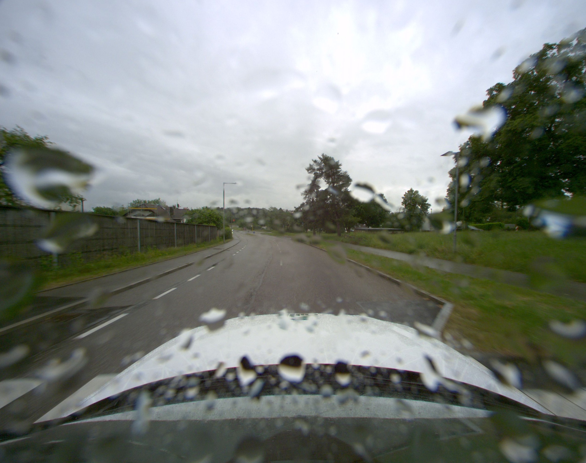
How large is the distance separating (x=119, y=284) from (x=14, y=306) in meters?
2.10

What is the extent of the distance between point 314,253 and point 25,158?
1273cm

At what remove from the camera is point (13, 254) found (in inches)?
256

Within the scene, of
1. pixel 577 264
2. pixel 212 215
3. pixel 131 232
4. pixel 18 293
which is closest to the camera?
pixel 18 293

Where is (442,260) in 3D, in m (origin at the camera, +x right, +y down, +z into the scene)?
(6.86, 1.40, 10.35)

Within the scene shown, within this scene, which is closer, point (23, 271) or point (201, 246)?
point (23, 271)

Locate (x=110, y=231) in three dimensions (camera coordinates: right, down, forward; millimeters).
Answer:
(-8984, 62, 10569)

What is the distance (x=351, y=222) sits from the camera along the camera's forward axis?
34863 millimetres

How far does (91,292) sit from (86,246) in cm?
500

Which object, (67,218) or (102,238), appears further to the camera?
(102,238)

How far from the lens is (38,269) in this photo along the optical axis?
6994 mm

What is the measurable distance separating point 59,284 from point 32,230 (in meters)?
2.59

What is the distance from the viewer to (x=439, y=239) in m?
14.1

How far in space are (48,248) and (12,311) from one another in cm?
457

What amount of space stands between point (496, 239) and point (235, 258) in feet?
46.1

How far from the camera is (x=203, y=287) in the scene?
21.0 ft

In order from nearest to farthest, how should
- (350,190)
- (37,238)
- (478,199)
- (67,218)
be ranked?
(37,238) < (67,218) < (478,199) < (350,190)

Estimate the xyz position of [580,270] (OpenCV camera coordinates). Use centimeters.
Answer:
(803, 112, 622)

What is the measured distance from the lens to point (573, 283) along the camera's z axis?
5.92 m

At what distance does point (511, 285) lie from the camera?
18.8 feet

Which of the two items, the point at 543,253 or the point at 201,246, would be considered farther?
the point at 201,246

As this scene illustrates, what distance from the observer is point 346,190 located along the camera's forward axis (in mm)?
36159

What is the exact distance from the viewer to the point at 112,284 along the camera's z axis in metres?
6.57
